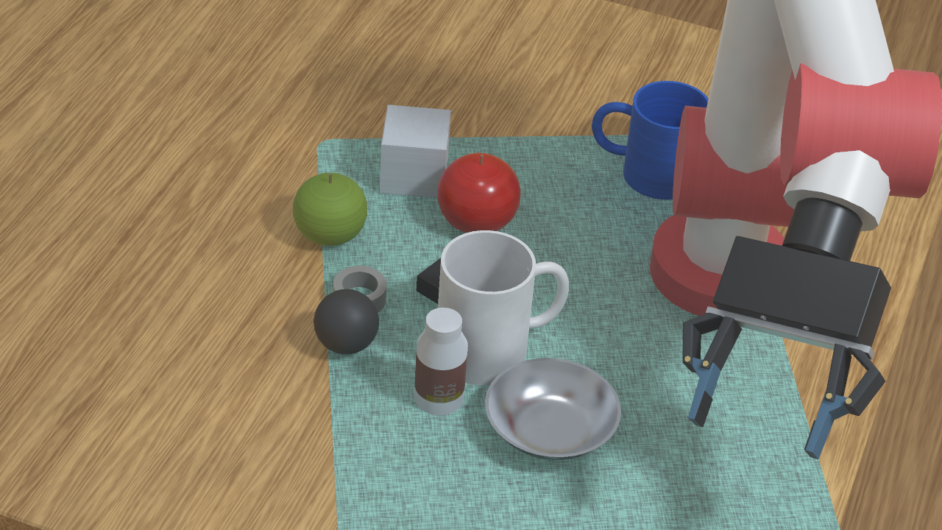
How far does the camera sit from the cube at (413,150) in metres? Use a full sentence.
From the viewpoint of this photo, the cube at (413,150) is 1.81 m away.

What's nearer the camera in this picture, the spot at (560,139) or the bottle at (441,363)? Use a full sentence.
Of the spot at (560,139) and the bottle at (441,363), the one in front from the camera's view is the bottle at (441,363).

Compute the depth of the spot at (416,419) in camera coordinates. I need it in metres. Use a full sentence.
The spot at (416,419) has a depth from the camera of 1.63 m.

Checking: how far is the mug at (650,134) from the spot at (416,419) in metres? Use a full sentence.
The 3D distance between the mug at (650,134) and the spot at (416,419) comes to 0.38 m.

